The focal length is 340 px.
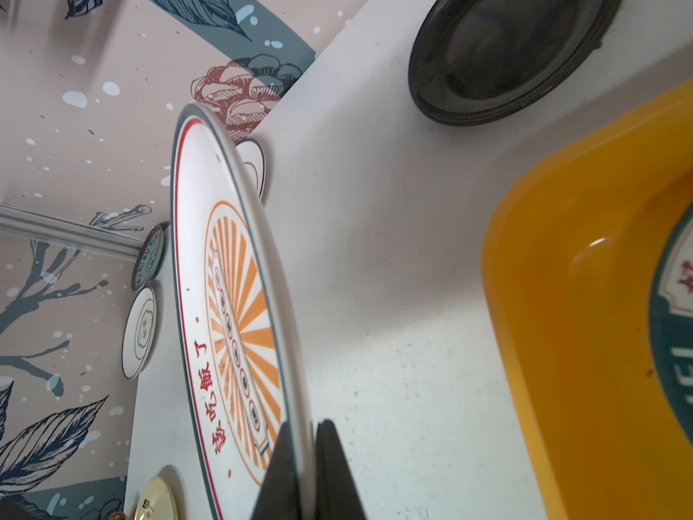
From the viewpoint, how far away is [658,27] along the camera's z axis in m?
0.22

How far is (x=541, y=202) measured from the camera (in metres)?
0.18

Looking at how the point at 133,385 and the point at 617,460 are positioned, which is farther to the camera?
the point at 133,385

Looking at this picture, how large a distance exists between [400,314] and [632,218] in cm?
15.7

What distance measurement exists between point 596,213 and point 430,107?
151mm

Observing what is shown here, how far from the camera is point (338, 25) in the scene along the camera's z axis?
44.3 centimetres

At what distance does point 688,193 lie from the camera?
18.7cm

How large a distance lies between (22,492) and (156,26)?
0.74 meters

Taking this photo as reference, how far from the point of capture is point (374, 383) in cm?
29.7

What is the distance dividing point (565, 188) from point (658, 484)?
13.5 centimetres

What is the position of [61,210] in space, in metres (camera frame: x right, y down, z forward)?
(-0.611, -0.098, 0.658)

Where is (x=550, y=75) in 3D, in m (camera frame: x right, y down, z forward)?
(0.134, -0.115, 0.238)

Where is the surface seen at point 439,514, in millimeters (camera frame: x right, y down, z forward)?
(60, 159, 244)

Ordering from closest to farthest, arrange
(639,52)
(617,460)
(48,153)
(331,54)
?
(617,460)
(639,52)
(331,54)
(48,153)

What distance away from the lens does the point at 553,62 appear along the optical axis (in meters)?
0.24

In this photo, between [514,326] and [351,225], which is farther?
[351,225]

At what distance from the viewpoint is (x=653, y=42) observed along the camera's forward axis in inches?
8.56

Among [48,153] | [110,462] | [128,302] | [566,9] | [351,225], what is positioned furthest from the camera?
[128,302]

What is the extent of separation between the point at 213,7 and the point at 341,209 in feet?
0.98

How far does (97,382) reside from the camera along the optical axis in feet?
2.20

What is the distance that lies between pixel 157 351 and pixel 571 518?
0.67 meters

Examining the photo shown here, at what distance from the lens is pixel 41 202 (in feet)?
2.06

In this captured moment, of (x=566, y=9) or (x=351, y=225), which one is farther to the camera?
(x=351, y=225)
